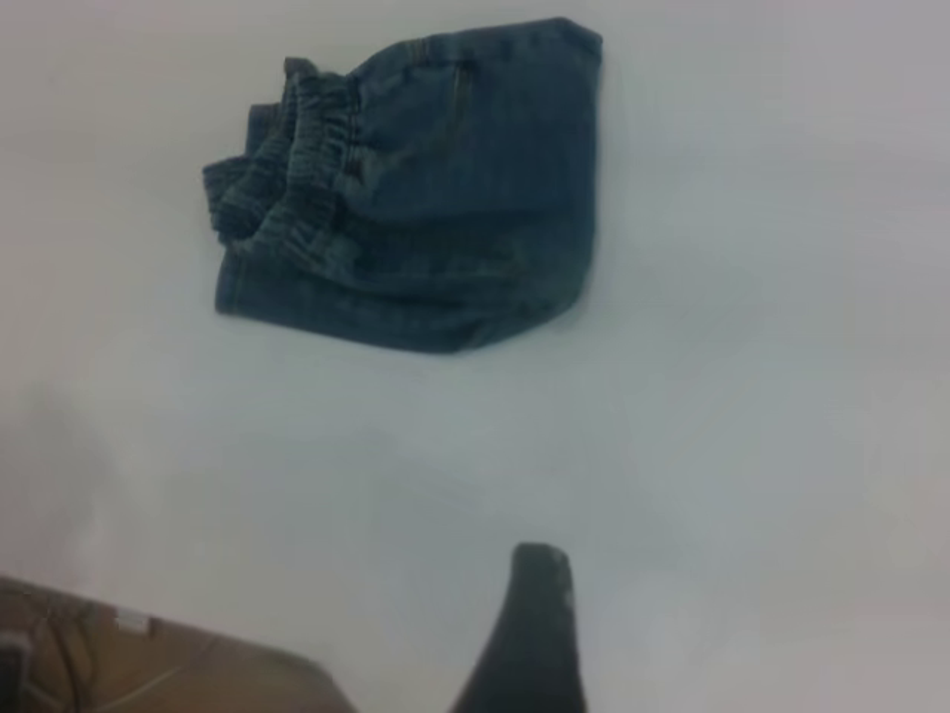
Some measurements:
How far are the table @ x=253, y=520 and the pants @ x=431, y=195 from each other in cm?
About 24.8 cm.
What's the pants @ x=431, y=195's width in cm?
About 28.1 cm.
